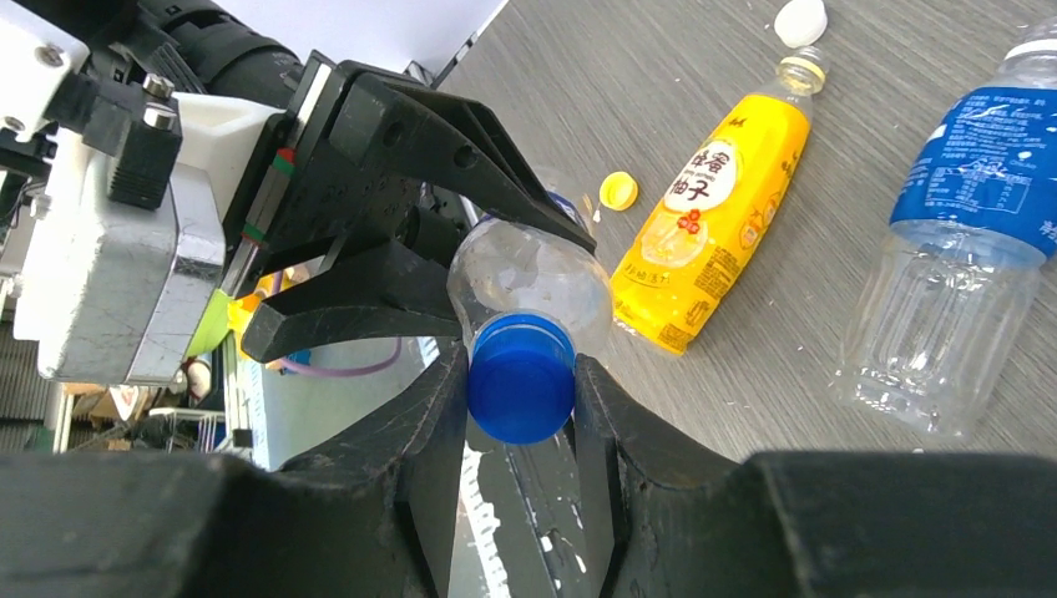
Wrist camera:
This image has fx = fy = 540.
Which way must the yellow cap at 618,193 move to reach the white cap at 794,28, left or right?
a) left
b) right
b)
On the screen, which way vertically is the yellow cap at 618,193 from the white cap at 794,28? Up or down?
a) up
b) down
b)
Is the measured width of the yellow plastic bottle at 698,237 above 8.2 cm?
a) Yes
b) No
b)
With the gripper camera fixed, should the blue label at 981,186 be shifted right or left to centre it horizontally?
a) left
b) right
a)
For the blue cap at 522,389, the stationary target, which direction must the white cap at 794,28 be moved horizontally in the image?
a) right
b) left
b)
